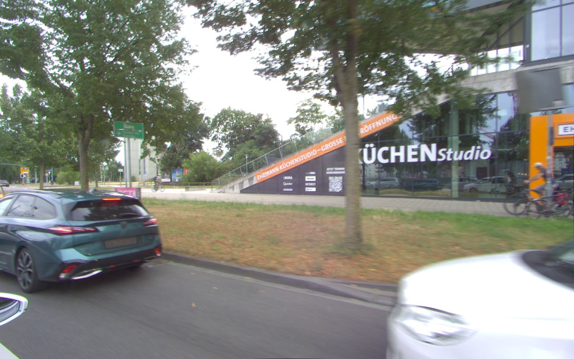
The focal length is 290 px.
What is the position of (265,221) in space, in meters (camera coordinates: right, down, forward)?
(-0.71, 1.16, 9.70)

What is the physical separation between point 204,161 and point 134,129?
47047mm

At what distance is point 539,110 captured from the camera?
408 centimetres

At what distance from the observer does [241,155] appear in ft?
180

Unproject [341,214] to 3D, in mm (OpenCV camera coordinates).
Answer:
(2014, 1055, 10929)

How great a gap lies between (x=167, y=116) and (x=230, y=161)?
4952cm

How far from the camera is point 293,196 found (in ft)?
68.2

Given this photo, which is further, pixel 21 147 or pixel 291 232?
pixel 21 147

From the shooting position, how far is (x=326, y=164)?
2051 cm

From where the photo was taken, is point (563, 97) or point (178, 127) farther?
point (178, 127)

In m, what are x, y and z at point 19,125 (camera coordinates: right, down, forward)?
(-25.20, -5.35, 27.63)

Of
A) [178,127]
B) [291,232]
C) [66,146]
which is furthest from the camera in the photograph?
[66,146]

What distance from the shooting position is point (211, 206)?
46.6 feet

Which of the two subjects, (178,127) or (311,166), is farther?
(311,166)

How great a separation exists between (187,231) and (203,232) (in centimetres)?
43

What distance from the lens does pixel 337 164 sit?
20006 mm

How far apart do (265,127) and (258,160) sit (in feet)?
20.6

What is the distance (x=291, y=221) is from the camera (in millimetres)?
9618

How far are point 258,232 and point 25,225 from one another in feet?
15.8

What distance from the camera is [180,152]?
2407 inches

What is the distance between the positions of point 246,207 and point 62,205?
897cm

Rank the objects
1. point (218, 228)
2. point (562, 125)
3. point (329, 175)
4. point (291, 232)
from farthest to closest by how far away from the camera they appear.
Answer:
point (329, 175)
point (562, 125)
point (218, 228)
point (291, 232)

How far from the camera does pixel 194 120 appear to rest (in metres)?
11.4
